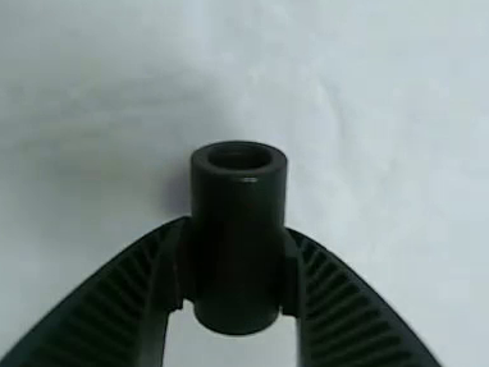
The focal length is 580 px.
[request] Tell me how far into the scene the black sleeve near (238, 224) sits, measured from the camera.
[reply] 11.5 centimeters.
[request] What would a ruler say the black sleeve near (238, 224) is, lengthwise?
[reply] My estimate is 4.2 centimeters.
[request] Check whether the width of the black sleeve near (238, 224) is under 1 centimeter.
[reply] Nope
